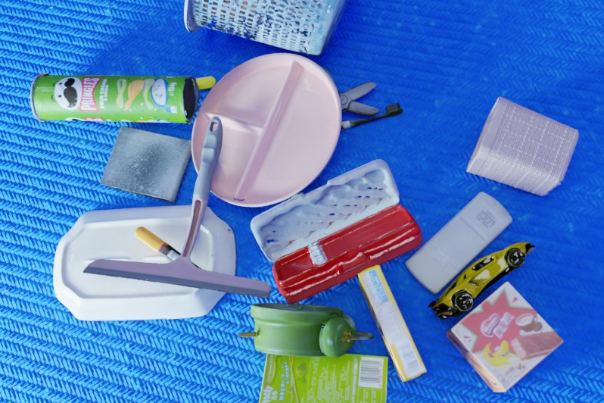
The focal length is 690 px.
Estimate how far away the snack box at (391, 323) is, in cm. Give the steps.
Edges: (366, 269), (415, 378)
True size ≈ 15.0 cm
Apparent size = √((415 - 366)² + (378 - 269)²) = 120 px
Distance from the camera = focal length · true size / apparent size = 690 · 15.0 / 120 = 86.2 cm
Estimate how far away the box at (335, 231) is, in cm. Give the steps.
Edges: (265, 257), (399, 195)
True size ≈ 19.3 cm
Apparent size = √((399 - 265)² + (257 - 195)²) = 148 px
Distance from the camera = focal length · true size / apparent size = 690 · 19.3 / 148 = 90.0 cm
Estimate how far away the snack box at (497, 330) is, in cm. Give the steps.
Edges: (471, 365), (535, 309)
True size ≈ 10.4 cm
Apparent size = √((535 - 471)² + (365 - 309)²) = 85 px
Distance from the camera = focal length · true size / apparent size = 690 · 10.4 / 85 = 84.4 cm
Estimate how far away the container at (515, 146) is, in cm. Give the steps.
Edges: (480, 132), (567, 169)
True size ≈ 12.4 cm
Apparent size = √((567 - 480)² + (169 - 132)²) = 95 px
Distance from the camera = focal length · true size / apparent size = 690 · 12.4 / 95 = 90.1 cm
